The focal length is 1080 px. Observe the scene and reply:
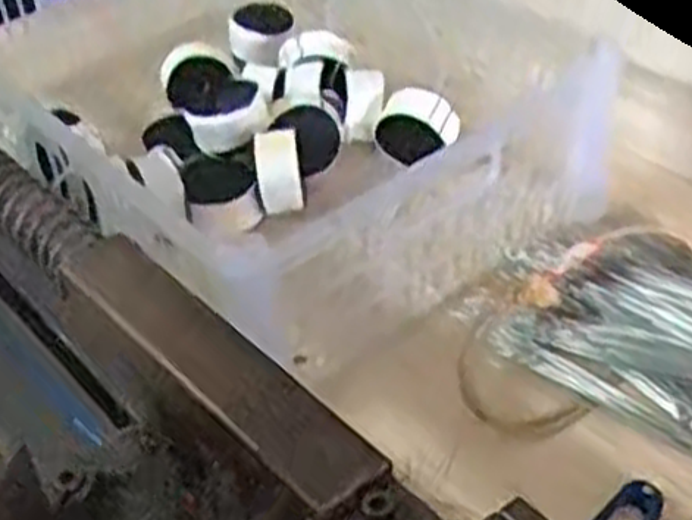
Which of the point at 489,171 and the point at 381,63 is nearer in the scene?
the point at 489,171

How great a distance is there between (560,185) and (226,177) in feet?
0.659

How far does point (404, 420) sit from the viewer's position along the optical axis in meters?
0.540

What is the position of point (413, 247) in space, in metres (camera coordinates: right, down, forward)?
(0.035, -0.006, 0.558)

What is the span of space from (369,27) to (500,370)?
30.1 cm

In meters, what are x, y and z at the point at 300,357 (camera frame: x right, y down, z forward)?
(-0.024, 0.052, 0.569)

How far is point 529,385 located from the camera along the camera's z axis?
0.558 m

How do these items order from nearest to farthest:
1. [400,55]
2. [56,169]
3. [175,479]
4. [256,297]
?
[175,479] → [256,297] → [56,169] → [400,55]

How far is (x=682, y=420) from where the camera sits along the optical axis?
0.540 metres

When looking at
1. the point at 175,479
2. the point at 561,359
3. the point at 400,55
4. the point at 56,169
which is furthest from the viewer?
the point at 400,55

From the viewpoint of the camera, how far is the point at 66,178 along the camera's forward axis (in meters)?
0.632

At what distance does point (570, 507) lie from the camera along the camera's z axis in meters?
0.504

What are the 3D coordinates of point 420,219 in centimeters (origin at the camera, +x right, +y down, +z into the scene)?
(3.8, -2.0, 54.9)

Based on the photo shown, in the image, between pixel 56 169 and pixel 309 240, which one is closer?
pixel 309 240

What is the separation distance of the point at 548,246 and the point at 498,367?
10.3 cm

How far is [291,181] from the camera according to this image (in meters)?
0.648

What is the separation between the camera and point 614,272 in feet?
1.986

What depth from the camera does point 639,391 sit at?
555mm

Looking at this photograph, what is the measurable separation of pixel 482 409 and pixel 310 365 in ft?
0.305

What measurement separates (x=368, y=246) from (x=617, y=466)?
0.526ft

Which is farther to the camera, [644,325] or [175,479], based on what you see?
[644,325]

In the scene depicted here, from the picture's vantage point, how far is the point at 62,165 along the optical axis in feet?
2.084

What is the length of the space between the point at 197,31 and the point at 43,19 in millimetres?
129
